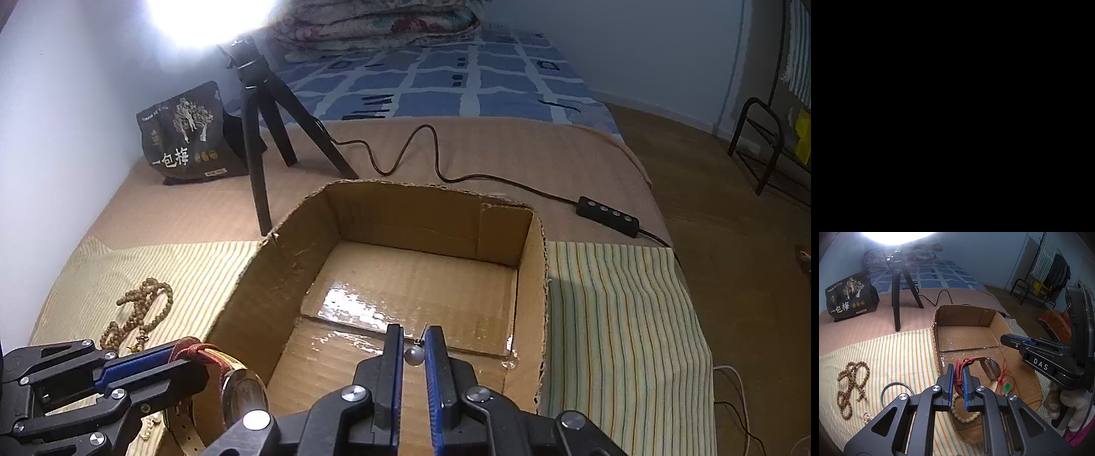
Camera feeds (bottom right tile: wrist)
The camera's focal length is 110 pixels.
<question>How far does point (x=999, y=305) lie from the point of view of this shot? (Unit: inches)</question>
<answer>Approximately 18.6 in.</answer>
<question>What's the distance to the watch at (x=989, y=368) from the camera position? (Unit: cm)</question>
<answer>Roughly 12.3 cm from the viewpoint.</answer>
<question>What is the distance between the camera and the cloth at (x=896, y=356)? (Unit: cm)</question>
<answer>Its depth is about 19.8 cm.</answer>
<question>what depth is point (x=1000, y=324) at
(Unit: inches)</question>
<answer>The camera is 10.4 in from point (x=1000, y=324).</answer>
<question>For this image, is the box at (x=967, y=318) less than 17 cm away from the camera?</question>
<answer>No.</answer>
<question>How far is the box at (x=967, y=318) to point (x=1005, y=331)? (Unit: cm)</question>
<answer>roughly 10.4 cm</answer>
